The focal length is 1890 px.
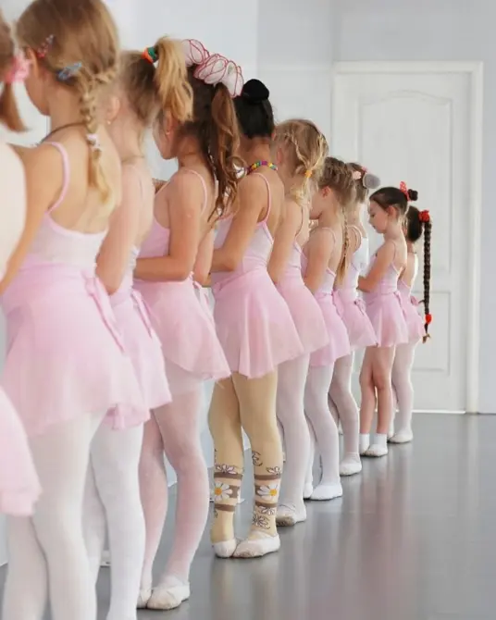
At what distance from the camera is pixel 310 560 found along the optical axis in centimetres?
606

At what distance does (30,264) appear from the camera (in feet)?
11.6

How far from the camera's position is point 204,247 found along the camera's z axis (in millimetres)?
5275

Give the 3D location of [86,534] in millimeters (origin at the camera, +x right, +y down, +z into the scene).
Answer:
(-375, 521, 4391)

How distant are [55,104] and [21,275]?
1.12 feet

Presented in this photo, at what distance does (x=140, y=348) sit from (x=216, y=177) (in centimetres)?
108

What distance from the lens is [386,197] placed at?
1026 centimetres

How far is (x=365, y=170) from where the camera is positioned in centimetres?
916

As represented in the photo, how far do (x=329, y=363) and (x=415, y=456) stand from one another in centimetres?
224

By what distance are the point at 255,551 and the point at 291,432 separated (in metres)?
0.75

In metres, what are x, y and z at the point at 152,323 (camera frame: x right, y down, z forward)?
(-0.25, 0.03, 4.91)

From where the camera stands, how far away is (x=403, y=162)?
45.7 feet

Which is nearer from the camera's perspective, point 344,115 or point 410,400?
point 410,400

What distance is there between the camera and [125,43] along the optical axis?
725 cm

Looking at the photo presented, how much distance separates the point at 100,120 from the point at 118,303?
1.92 ft

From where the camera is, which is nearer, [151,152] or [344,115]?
[151,152]

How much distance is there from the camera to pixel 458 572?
5.88m

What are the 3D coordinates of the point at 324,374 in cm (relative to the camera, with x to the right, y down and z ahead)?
(32, 27, 785)

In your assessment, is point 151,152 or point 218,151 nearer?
point 218,151

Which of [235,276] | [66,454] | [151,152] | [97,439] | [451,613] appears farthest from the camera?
[151,152]

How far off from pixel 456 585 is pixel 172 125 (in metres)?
1.63

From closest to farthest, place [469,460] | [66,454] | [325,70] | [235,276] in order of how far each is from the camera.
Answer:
[66,454], [235,276], [469,460], [325,70]

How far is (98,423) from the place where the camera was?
3.60 m
